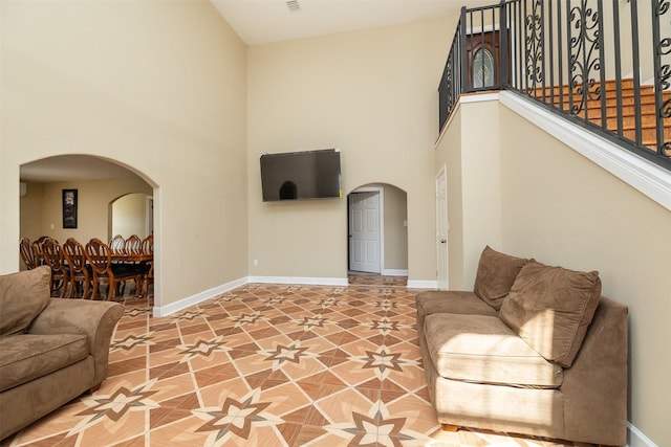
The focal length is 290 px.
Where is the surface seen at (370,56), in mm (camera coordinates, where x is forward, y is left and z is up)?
(5629, -672, 3211)

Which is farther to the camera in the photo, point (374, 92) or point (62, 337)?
point (374, 92)

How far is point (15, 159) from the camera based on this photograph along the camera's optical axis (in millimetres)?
2260

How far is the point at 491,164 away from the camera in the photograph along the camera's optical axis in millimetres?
3121

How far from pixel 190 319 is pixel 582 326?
3.75 m

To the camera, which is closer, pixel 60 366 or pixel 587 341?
pixel 587 341

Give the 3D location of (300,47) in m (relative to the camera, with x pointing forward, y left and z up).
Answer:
(5.90, 0.70, 3.53)

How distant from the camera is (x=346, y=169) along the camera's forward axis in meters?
5.66

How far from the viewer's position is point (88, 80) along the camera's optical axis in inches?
114

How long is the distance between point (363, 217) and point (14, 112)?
6.03 meters

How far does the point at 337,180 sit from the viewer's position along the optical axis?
213 inches

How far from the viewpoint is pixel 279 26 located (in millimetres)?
5539

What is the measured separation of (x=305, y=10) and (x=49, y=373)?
5.84 m

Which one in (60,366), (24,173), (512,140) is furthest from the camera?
(24,173)

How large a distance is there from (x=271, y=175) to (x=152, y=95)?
237cm

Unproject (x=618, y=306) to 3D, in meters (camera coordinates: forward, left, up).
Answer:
(1.37, -1.32, -0.39)

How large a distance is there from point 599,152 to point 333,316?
9.78 feet

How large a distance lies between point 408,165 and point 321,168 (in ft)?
5.27

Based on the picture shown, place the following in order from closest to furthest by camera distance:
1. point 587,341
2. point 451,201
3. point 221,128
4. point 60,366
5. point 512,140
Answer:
1. point 587,341
2. point 60,366
3. point 512,140
4. point 451,201
5. point 221,128

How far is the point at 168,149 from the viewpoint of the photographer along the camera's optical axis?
12.8 ft

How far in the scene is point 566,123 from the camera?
203 cm

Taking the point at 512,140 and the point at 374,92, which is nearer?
the point at 512,140

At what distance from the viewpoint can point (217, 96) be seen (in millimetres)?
4992
